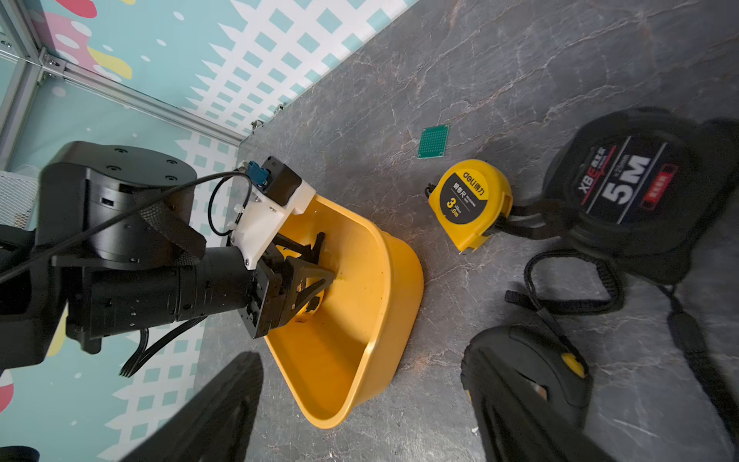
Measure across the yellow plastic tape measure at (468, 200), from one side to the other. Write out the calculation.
True size ≈ 5.4 cm
Edges: (443, 175), (492, 223)
Size in pixels = √((492 − 443)² + (223 − 175)²) = 69 px
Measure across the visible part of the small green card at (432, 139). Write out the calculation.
True size ≈ 3.0 cm
Edges: (430, 157), (435, 126)
Size in pixels = √((435 − 430)² + (157 − 126)²) = 31 px
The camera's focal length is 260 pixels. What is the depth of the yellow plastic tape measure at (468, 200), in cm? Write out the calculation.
Distance from the camera = focal length × true size / size in pixels = 260 × 5.4 / 69 = 20.3 cm
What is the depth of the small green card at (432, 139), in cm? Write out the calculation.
Distance from the camera = focal length × true size / size in pixels = 260 × 3.0 / 31 = 25.2 cm
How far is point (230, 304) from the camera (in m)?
0.246
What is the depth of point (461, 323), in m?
0.204
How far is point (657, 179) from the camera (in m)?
0.114
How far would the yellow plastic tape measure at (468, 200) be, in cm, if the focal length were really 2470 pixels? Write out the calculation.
Distance from the camera = focal length × true size / size in pixels = 2470 × 5.4 / 69 = 193.3 cm
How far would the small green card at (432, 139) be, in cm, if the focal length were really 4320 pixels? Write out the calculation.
Distance from the camera = focal length × true size / size in pixels = 4320 × 3.0 / 31 = 418.1 cm
